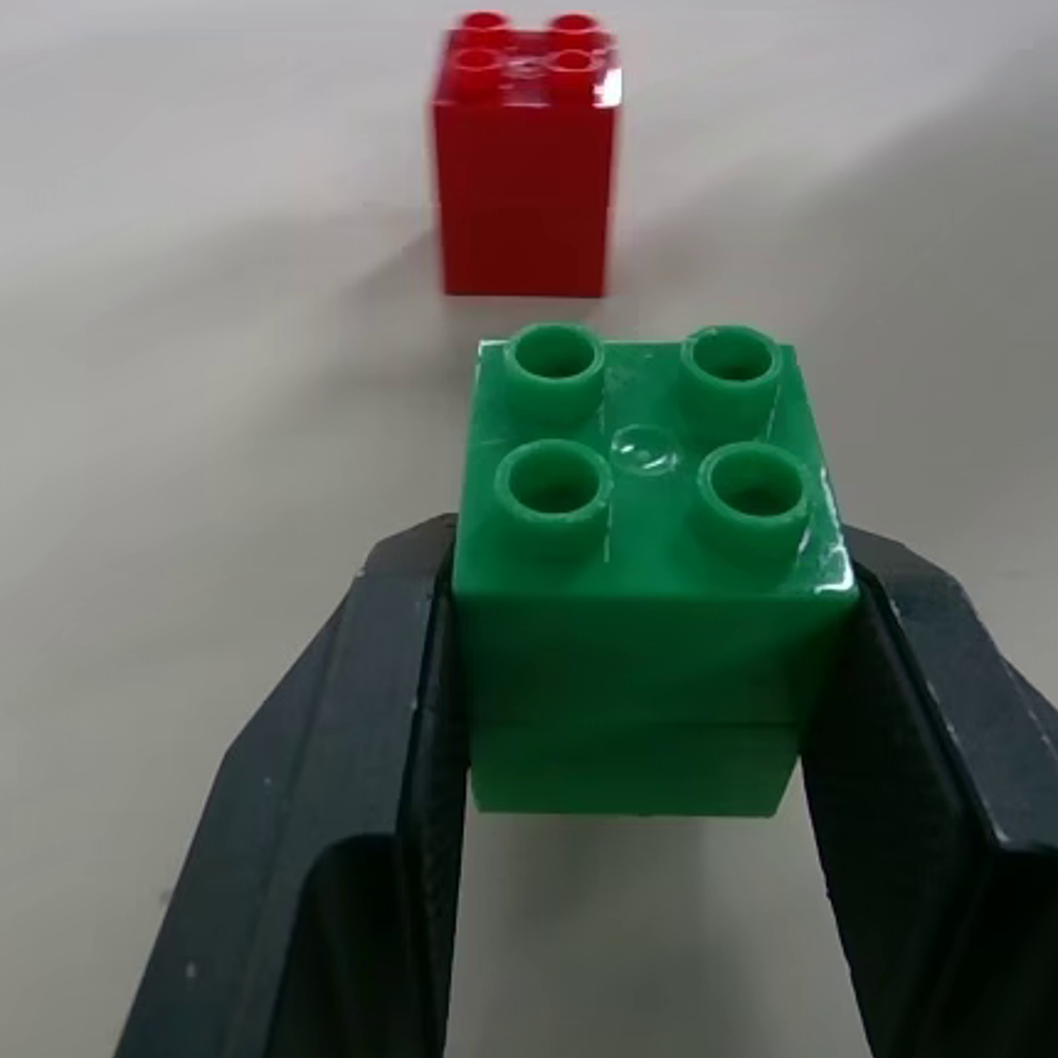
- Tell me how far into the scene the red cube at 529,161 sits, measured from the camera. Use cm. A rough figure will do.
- 17 cm.
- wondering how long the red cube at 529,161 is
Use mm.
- 49 mm.
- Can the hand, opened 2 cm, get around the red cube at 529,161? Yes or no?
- No.
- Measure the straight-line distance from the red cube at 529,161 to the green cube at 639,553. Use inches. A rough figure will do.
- 4 in.
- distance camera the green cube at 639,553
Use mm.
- 79 mm.
